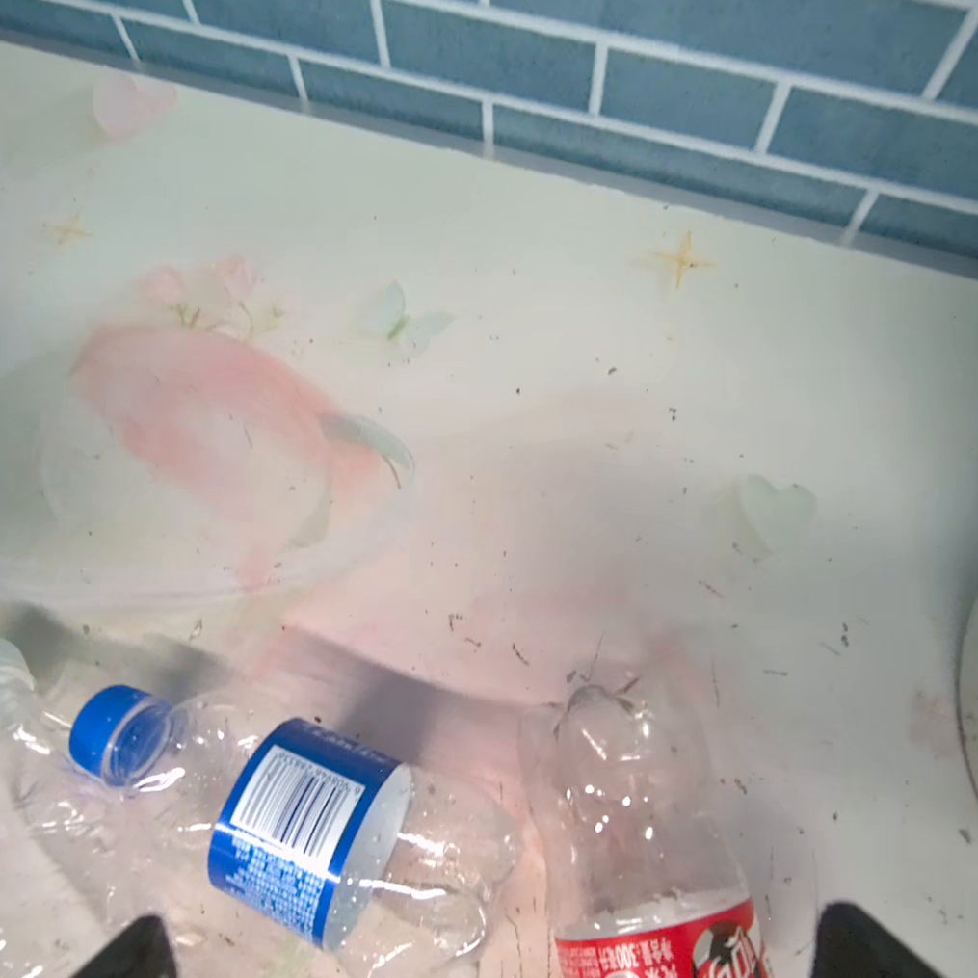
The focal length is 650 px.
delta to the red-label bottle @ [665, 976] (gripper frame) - 4.9 cm to the right, 8.1 cm down, 4.8 cm forward
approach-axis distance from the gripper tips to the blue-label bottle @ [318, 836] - 7.8 cm
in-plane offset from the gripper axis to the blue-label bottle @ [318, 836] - 4.8 cm to the left, 6.4 cm down
